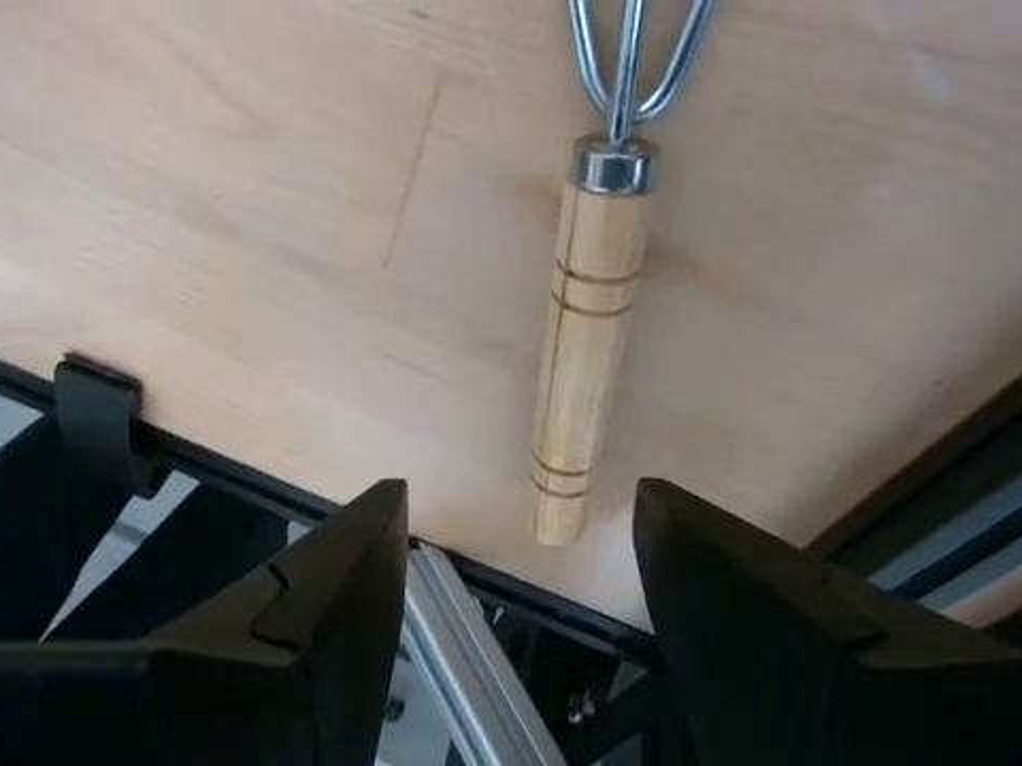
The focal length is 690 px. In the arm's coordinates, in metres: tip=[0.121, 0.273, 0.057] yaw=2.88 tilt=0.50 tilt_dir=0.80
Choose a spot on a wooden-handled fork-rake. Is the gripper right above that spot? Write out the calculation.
Wooden-handled fork-rake: at (586, 320)
Where the gripper would land: (556, 337)
Gap right in the picture ≈ 0.006 m
Gap up in the picture ≈ 0.006 m
Picture right, in the arm's axes = (cos(yaw), sin(yaw)) = (cos(2.88), sin(2.88)) = (-0.966, 0.259)
Picture up, in the arm's axes = (-sin(yaw), cos(yaw)) = (-0.259, -0.966)
Move = gap right × picture right + gap up × picture up = 0.006 × (-0.966, 0.259) + 0.006 × (-0.259, -0.966) = (-0.007, -0.004) m
Goal = tip + move = (0.121, 0.273) + (-0.007, -0.004) = (0.114, 0.269) m
Distance to move = √((-0.007)² + (-0.004)²) = 0.008 m
Lined up (within 0.02 m)? 0.008 < 0.02, so yes
